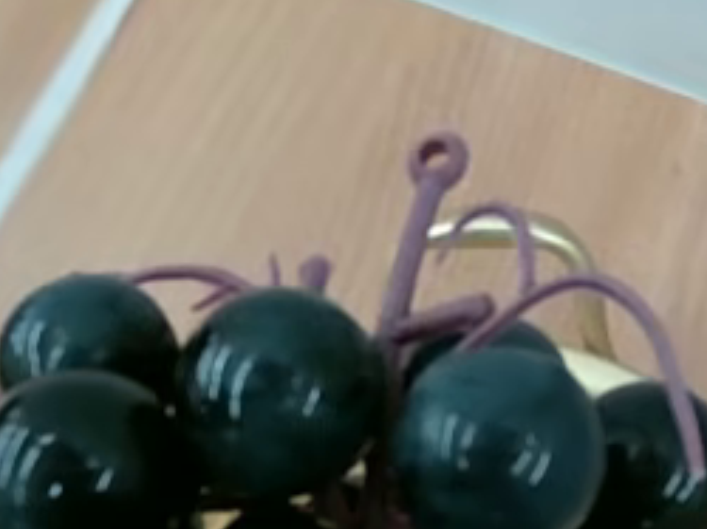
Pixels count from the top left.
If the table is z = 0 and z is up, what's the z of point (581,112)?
0.0 centimeters

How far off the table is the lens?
32.4 centimeters

